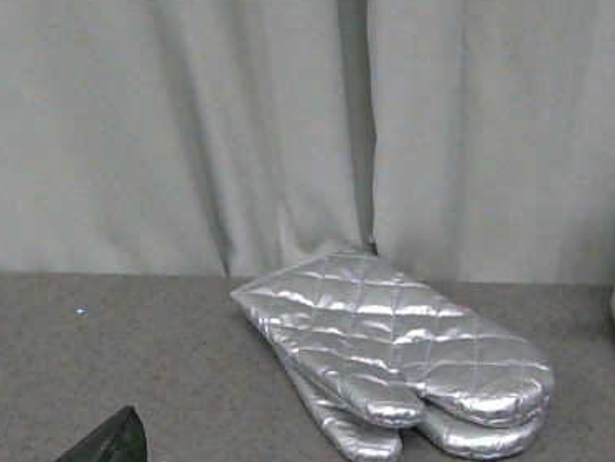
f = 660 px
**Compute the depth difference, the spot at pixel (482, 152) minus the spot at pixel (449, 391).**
~0.153 m

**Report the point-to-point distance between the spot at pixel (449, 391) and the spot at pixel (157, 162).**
~0.350 m

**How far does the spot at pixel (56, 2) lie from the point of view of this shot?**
~0.581 m

